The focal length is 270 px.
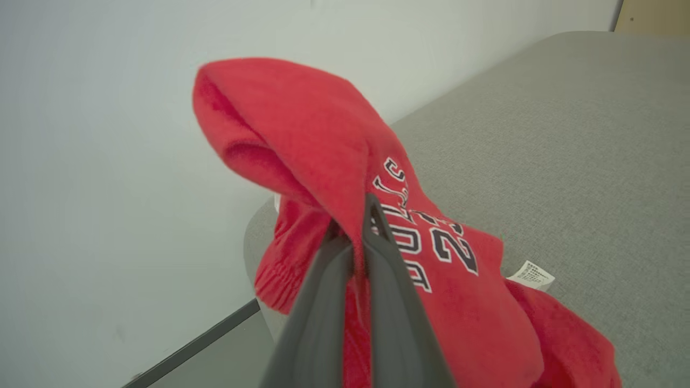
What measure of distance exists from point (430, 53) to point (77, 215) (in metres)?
0.726

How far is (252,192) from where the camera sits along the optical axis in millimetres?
548

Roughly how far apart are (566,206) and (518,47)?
70.2cm

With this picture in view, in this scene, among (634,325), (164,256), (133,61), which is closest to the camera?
(634,325)

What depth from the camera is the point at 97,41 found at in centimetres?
30.1

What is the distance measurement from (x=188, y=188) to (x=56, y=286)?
10.45 inches

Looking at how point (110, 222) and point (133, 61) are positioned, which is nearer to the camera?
point (133, 61)

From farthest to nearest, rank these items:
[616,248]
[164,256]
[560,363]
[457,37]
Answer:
[457,37], [164,256], [616,248], [560,363]

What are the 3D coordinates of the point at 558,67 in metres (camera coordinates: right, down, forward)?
(0.461, -0.269, 0.570)

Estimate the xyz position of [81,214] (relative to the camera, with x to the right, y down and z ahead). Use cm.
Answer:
(-39.5, 3.6, 38.9)

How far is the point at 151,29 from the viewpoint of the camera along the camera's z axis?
1.066ft

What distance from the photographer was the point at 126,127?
36.6cm

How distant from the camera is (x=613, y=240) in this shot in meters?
0.278

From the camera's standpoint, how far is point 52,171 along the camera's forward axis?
0.340 m

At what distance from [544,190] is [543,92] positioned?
281mm

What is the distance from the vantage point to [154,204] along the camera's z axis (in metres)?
0.447

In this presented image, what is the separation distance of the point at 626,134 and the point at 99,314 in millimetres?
949

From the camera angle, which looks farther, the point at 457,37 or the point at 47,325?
the point at 457,37

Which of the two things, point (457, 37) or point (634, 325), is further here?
point (457, 37)

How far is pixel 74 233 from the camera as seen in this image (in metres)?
0.396

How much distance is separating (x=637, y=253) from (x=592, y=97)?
1.090ft

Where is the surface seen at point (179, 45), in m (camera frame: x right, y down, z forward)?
(-0.219, -0.193, 0.350)

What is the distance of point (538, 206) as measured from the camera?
1.071 ft
